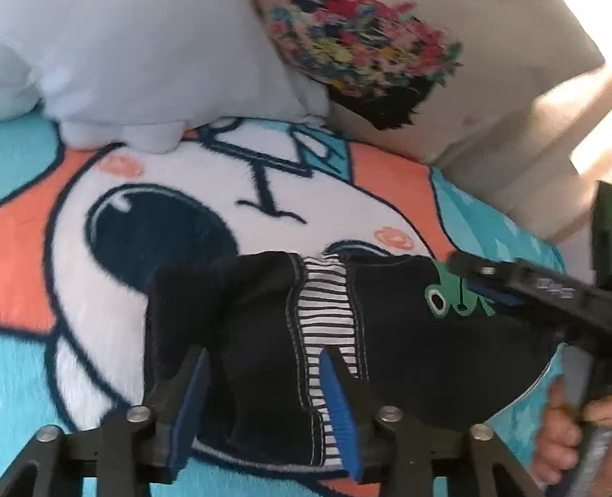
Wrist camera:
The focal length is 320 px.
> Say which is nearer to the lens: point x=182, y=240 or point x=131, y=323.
point x=131, y=323
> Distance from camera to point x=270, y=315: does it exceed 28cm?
nope
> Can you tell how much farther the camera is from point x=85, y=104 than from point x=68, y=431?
6.7cm
